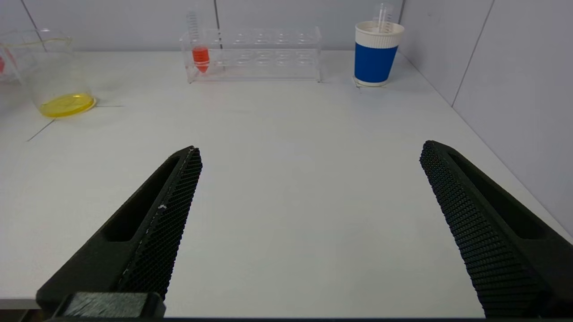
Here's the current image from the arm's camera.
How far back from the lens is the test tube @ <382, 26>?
Along the camera's viewing axis, the test tube @ <382, 26> is 489 mm out.

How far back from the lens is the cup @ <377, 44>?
Along the camera's viewing axis, the cup @ <377, 44> is 449 mm out.

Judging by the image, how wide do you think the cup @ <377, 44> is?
The width of the cup @ <377, 44> is 63 mm.

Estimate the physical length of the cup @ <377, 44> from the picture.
The length of the cup @ <377, 44> is about 88 mm.

